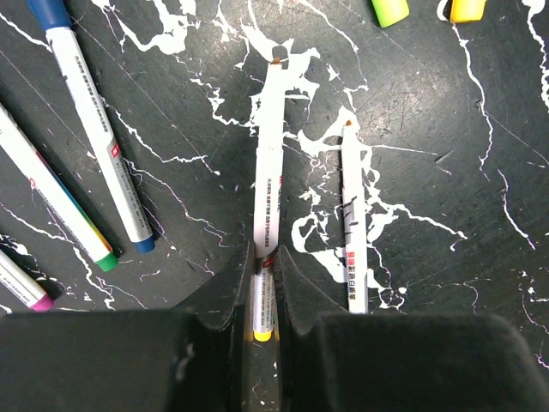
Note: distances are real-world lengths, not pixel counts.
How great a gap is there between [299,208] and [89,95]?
0.341ft

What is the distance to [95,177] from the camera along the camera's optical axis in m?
0.16

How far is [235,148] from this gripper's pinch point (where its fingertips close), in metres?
0.05

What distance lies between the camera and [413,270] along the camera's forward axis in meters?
0.18

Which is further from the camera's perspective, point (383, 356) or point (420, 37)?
point (420, 37)

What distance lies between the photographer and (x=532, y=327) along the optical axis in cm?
19.8

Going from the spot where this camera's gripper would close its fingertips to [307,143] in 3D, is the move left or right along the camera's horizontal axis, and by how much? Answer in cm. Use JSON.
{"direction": "right", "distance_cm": 2.0}

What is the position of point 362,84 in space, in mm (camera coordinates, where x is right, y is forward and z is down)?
(40, 143, -53)

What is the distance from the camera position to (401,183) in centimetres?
16.1

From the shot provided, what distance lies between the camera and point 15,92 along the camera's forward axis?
0.471 feet

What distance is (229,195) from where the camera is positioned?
0.536ft

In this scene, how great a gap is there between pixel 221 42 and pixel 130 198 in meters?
0.08

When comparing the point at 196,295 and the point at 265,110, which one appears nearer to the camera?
the point at 196,295

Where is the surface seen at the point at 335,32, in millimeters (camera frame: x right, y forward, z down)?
(27, 135, -71)

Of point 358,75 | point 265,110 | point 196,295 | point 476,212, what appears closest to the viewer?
point 196,295

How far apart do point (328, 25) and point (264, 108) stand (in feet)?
0.16

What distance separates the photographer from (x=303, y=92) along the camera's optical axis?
0.14 meters

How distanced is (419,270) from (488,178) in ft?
0.19

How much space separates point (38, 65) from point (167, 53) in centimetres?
5.5

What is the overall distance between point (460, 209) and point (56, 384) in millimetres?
179

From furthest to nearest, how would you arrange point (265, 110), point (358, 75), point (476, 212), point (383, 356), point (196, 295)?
point (476, 212)
point (358, 75)
point (265, 110)
point (196, 295)
point (383, 356)

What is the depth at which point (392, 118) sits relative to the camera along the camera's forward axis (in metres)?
0.15

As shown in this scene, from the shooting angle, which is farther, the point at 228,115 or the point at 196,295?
the point at 228,115

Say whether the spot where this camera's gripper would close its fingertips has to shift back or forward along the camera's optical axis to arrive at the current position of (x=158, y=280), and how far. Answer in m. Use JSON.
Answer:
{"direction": "forward", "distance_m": 0.033}

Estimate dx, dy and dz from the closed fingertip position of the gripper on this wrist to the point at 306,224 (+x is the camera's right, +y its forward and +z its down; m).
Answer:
(0.021, 0.020, -0.011)

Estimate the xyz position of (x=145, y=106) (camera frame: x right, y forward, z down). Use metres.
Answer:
(-0.054, 0.146, -0.045)

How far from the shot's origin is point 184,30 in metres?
0.14
